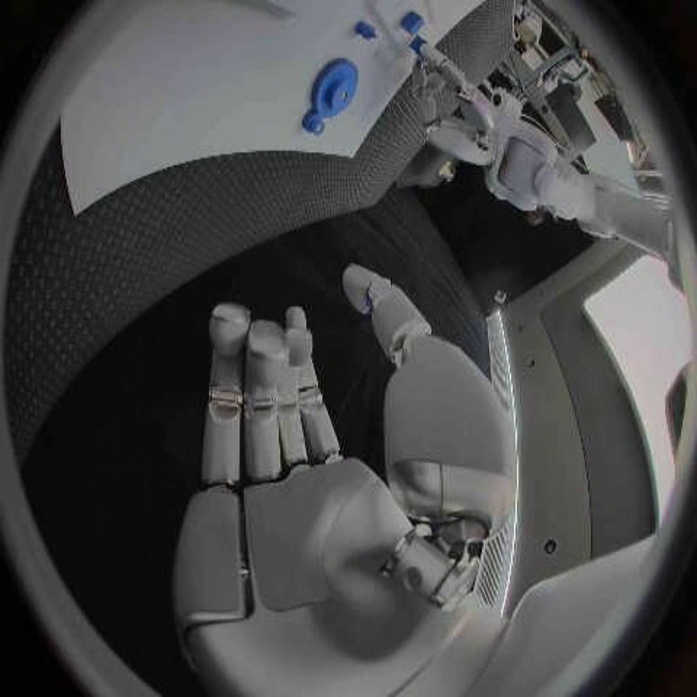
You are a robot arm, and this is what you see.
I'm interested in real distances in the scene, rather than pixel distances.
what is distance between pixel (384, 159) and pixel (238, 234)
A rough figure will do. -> I'd say 390 mm.
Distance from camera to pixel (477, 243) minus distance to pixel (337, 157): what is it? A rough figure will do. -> Roughly 1810 mm farther from the camera.
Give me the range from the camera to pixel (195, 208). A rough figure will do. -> About 148 mm from the camera.
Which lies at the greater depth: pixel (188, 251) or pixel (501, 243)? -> Pixel (501, 243) is the more distant one.
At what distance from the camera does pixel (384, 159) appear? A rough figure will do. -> Approximately 402 mm.
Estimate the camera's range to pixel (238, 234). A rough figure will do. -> About 243 mm from the camera.
